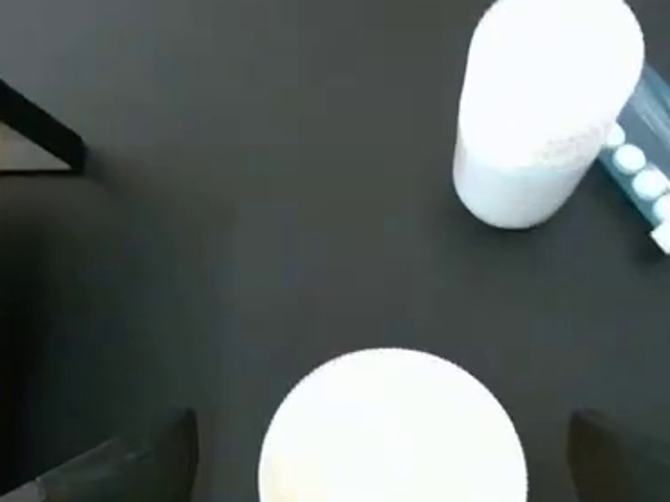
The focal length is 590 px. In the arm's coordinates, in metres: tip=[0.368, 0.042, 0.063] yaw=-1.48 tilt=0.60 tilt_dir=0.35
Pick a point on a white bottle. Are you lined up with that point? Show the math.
White bottle: pixel (557, 47)
Spot straight below the gripper: (386, 432)
Gap right in the image ≈ 0.036 m
Gap up in the image ≈ 0.072 m
Image right, in the arm's axes = (cos(yaw), sin(yaw)) = (cos(-1.48), sin(-1.48)) = (0.091, -0.996)
Image up, in the arm's axes = (-sin(yaw), cos(yaw)) = (0.996, 0.091)
Move = gap right * image right + gap up * image up = 0.036 * (0.091, -0.996) + 0.072 * (0.996, 0.091) = (0.075, -0.029) m
Target = tip + move = (0.368, 0.042) + (0.075, -0.029) = (0.443, 0.013) m
Distance to move = sqrt(0.075^2 + (-0.029)^2) = 0.080 m
Lined up (within 0.02 m)? 0.080 >= 0.02, so no
